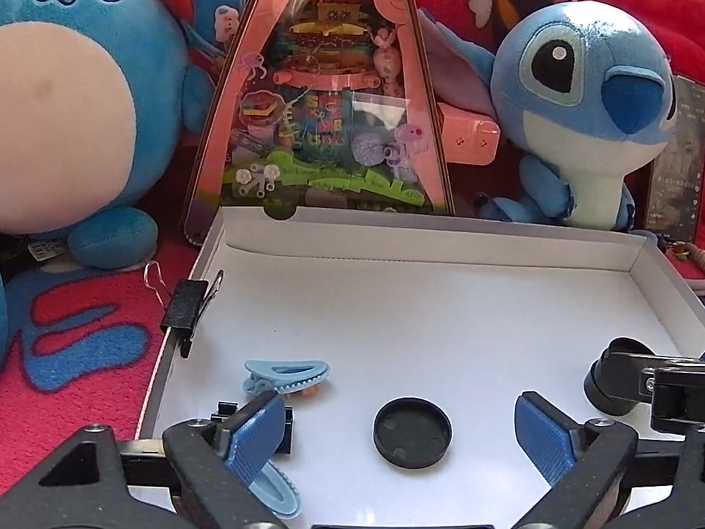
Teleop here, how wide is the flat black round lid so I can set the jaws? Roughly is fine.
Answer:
3 centimeters
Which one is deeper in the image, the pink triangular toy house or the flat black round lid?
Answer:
The pink triangular toy house
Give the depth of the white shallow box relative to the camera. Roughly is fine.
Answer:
30 centimeters
